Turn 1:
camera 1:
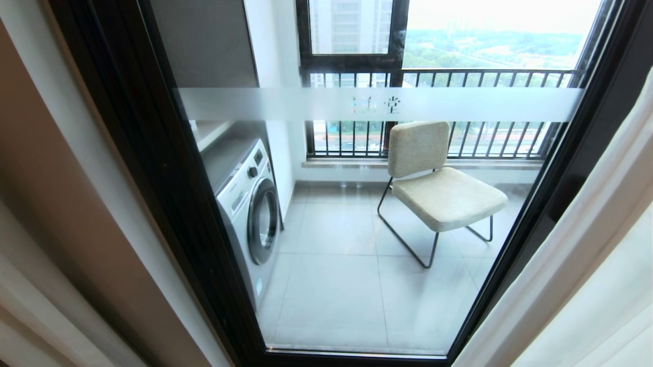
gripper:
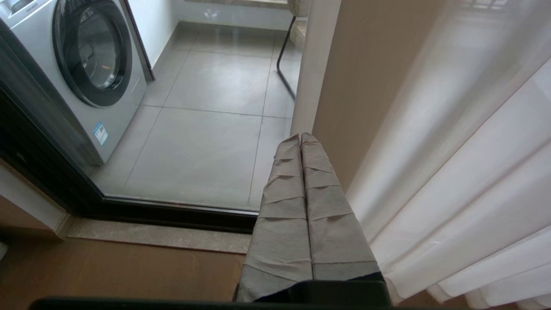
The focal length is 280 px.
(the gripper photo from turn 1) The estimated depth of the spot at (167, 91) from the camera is 60in.
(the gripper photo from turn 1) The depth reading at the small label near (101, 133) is 46in.
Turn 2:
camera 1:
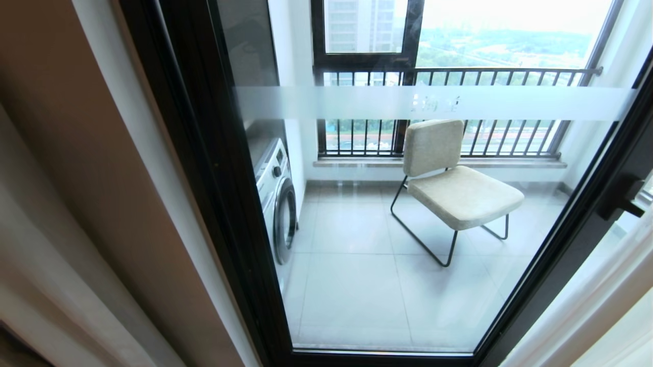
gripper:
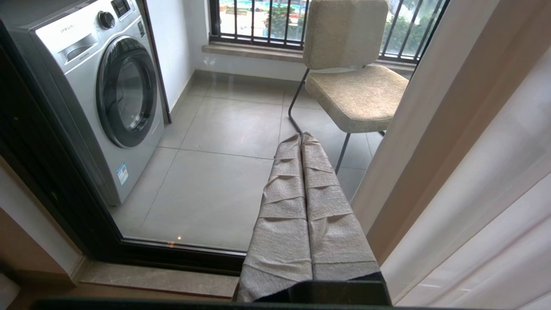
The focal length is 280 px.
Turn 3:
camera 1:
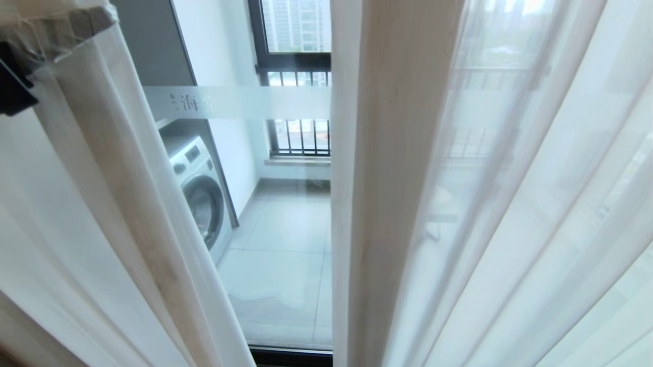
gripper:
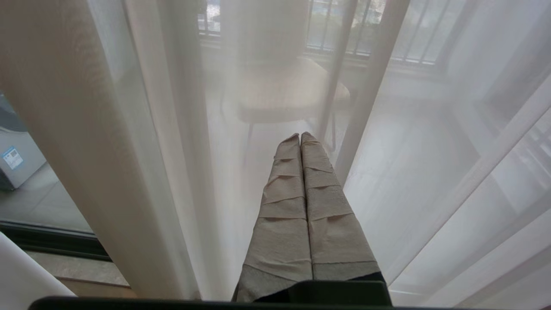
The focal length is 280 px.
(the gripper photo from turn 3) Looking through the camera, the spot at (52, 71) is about 14in away.
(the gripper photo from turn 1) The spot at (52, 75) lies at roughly 35in from the camera.
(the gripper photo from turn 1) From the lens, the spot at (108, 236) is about 42in away.
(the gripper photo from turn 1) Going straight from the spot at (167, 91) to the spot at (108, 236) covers 32in.
